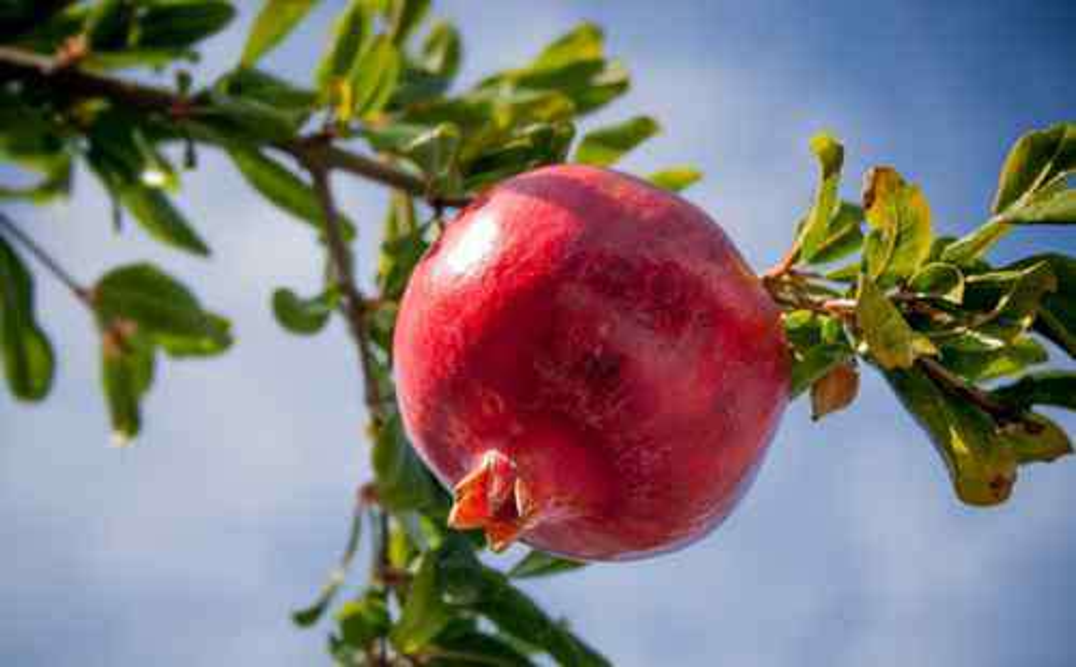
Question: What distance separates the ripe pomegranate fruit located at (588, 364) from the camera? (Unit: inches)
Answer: 11.8 inches

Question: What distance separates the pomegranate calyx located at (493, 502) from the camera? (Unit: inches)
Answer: 12.1 inches

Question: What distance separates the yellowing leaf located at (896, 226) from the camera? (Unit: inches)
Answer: 13.1 inches

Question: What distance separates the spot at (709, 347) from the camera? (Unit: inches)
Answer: 12.1 inches

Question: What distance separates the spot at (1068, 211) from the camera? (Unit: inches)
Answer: 12.9 inches

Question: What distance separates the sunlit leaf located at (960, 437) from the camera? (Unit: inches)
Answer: 13.4 inches

